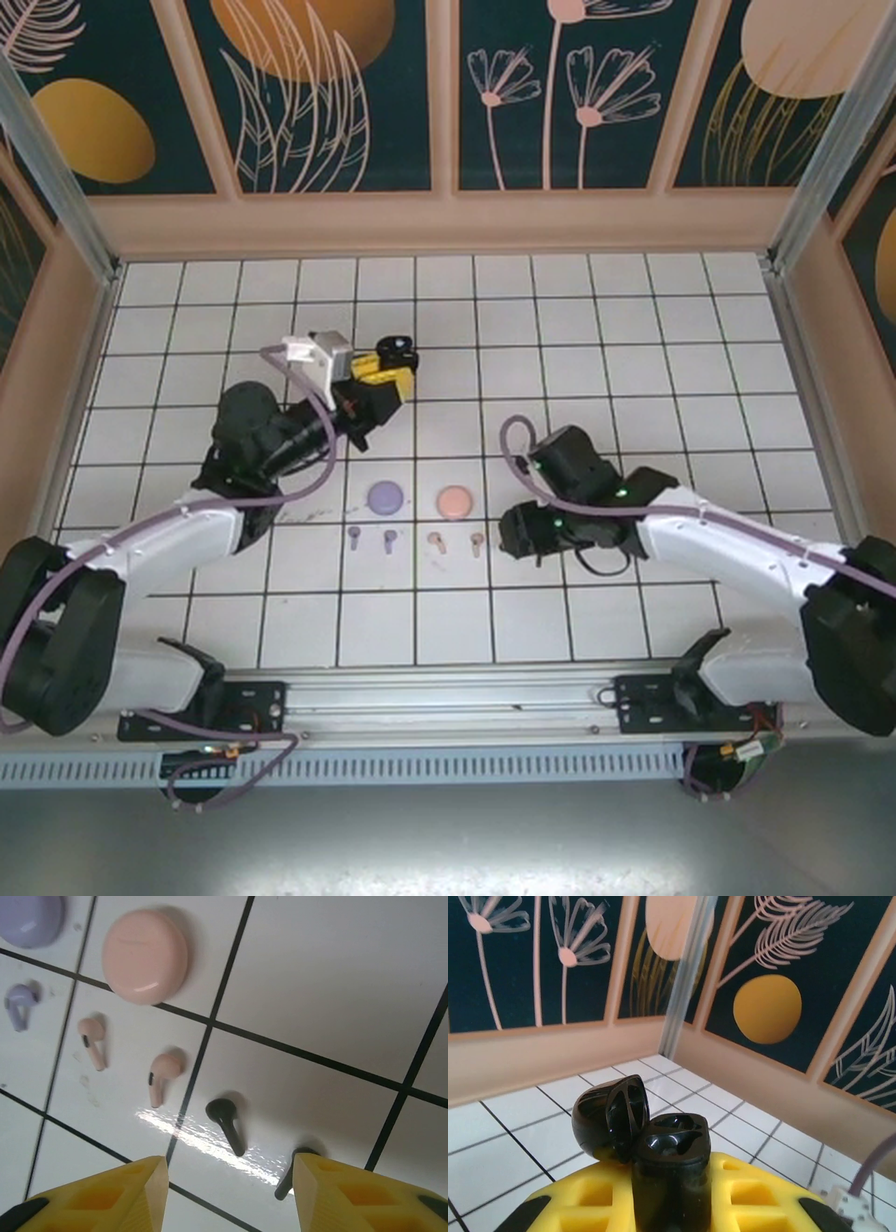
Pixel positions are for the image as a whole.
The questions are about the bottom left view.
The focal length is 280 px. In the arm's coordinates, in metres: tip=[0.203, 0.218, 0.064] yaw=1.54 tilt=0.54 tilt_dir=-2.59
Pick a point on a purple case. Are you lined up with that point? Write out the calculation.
Purple case: at (28, 920)
Spot straight below the gripper: (262, 1129)
Offset right in the picture ≈ -0.138 m
Offset up in the picture ≈ 0.125 m
Picture right, in the arm's axes = (cos(yaw), sin(yaw)) = (cos(1.54), sin(1.54)) = (0.031, 1.000)
Picture up, in the arm's axes = (-sin(yaw), cos(yaw)) = (-1.000, 0.031)
Move = offset right × picture right + offset up × picture up = -0.138 × (0.031, 1.000) + 0.125 × (-1.000, 0.031) = (-0.129, -0.134) m
Target = tip + move = (0.203, 0.218) + (-0.129, -0.134) = (0.074, 0.084) m
Length of the move = √((-0.129)² + (-0.134)²) = 0.186 m
Lined up (within 0.02 m)? 0.186 ≥ 0.02, so no
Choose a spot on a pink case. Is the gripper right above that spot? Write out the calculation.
Pink case: at (145, 954)
Spot straight below the gripper: (262, 1129)
Offset right in the picture ≈ -0.054 m
Offset up in the picture ≈ 0.091 m
Picture right, in the arm's axes = (cos(yaw), sin(yaw)) = (cos(1.54), sin(1.54)) = (0.031, 1.000)
Picture up, in the arm's axes = (-sin(yaw), cos(yaw)) = (-1.000, 0.031)
Move = offset right × picture right + offset up × picture up = -0.054 × (0.031, 1.000) + 0.091 × (-1.000, 0.031) = (-0.093, -0.051) m
Target = tip + move = (0.203, 0.218) + (-0.093, -0.051) = (0.110, 0.167) m
Length of the move = √((-0.093)² + (-0.051)²) = 0.106 m
Lined up (within 0.02 m)? 0.106 ≥ 0.02, so no
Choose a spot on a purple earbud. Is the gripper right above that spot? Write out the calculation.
Purple earbud: at (21, 1004)
Spot straight below the gripper: (262, 1129)
Offset right in the picture ≈ -0.160 m
Offset up in the picture ≈ 0.078 m
Picture right, in the arm's axes = (cos(yaw), sin(yaw)) = (cos(1.54), sin(1.54)) = (0.031, 1.000)
Picture up, in the arm's axes = (-sin(yaw), cos(yaw)) = (-1.000, 0.031)
Move = offset right × picture right + offset up × picture up = -0.160 × (0.031, 1.000) + 0.078 × (-1.000, 0.031) = (-0.083, -0.158) m
Target = tip + move = (0.203, 0.218) + (-0.083, -0.158) = (0.120, 0.060) m
Length of the move = √((-0.083)² + (-0.158)²) = 0.178 m
Lined up (within 0.02 m)? 0.178 ≥ 0.02, so no
